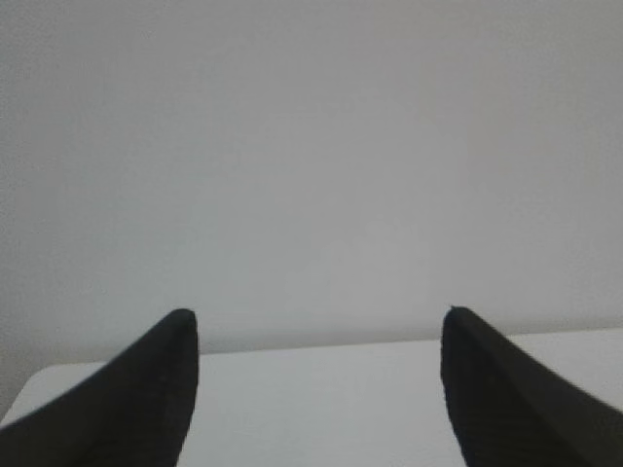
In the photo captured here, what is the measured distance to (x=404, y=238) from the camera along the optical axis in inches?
24.40

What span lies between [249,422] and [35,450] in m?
0.535

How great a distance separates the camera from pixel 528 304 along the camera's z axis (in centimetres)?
67.6

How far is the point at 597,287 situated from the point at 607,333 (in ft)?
0.214

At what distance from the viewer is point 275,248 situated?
623 millimetres

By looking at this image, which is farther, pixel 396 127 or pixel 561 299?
pixel 561 299

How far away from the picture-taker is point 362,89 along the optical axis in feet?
1.756

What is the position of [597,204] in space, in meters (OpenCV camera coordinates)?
(0.356, -0.016, 0.603)

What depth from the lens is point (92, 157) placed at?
56.1cm

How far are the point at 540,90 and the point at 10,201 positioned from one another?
632 mm

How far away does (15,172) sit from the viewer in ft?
1.857

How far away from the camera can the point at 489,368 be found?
90mm

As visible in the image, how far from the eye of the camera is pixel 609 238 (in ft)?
2.061

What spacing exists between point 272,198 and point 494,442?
1.689 ft

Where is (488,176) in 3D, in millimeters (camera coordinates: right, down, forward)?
(214, -50, 582)

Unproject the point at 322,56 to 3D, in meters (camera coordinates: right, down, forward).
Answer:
(0.012, -0.174, 0.519)

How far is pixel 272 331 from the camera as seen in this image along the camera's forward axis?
27.06 inches

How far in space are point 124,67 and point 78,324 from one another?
1.189ft

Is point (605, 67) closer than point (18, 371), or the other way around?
point (605, 67)

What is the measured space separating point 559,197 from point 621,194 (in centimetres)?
7.6
